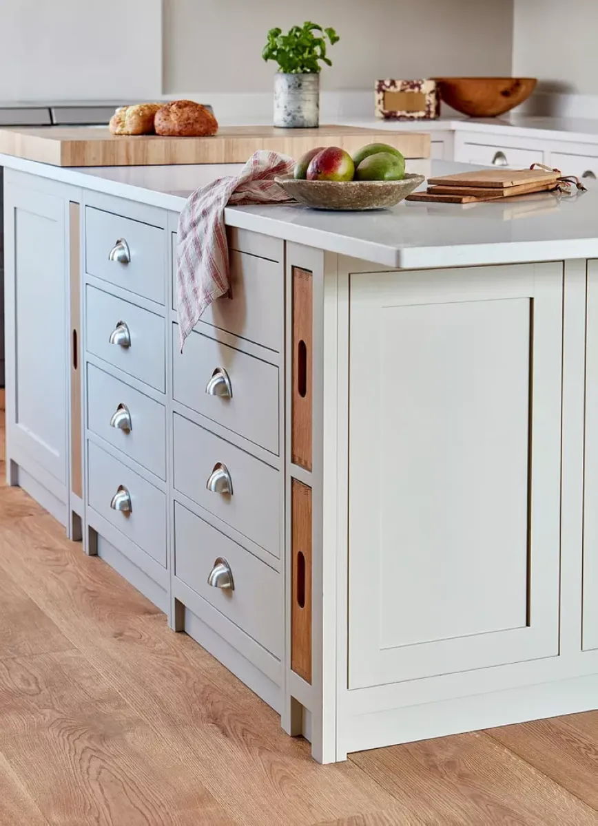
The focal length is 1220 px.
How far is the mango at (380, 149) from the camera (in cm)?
202.3
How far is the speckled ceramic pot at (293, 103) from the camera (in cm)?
320.3
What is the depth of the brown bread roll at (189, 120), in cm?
287.1
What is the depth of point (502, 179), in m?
2.254
